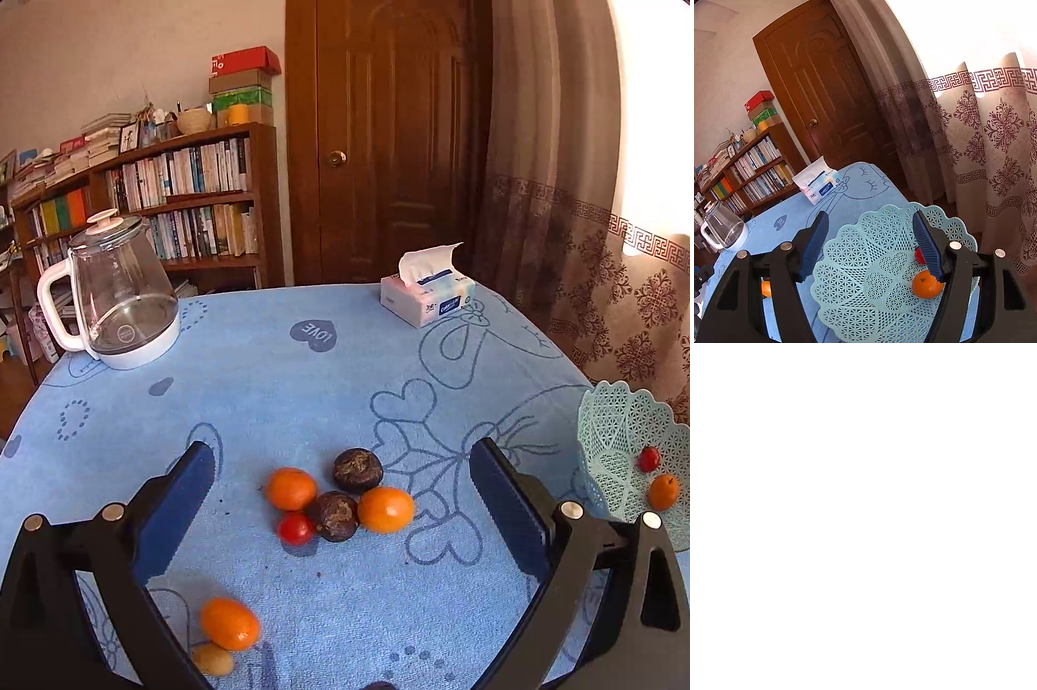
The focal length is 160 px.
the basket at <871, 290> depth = 191 millimeters
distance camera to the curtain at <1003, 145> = 294 millimeters
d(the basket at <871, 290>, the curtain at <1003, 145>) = 428 millimeters
